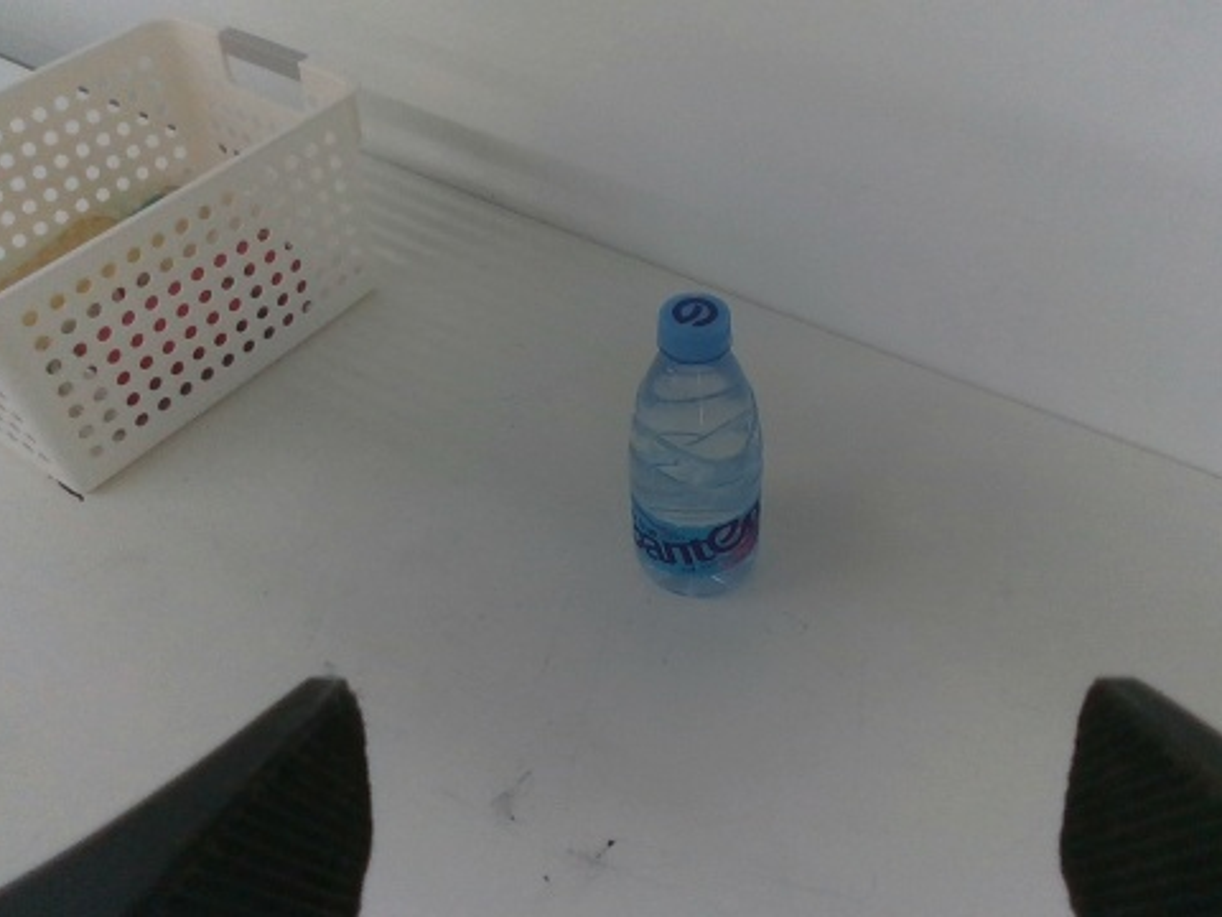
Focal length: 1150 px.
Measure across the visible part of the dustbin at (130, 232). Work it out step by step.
Real span ~ 21.6 cm
Edges: (22, 80), (238, 385)
Span in the image = sqrt((238 - 22)**2 + (385 - 80)**2) = 374 px
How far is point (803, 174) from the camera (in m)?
0.683
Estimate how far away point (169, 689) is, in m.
0.560
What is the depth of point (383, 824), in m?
0.511
